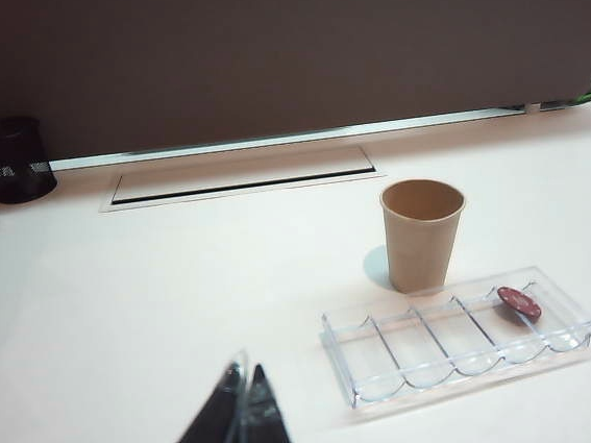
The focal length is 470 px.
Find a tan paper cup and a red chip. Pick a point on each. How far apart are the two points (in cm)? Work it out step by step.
Tan paper cup: at (421, 207), depth ≈ 45.9 cm
Red chip: at (514, 297), depth ≈ 41.5 cm
Gap across the image ≈ 10.3 cm
Depth gap = 45.9 - 41.5 = 4.4 cm
Total distance = √(gap across the image² + depth gap²) = √(10.3² + 4.4²) = 11.2 cm
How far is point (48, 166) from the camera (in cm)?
69.8
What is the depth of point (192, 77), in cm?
68.9
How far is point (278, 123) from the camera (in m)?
0.747
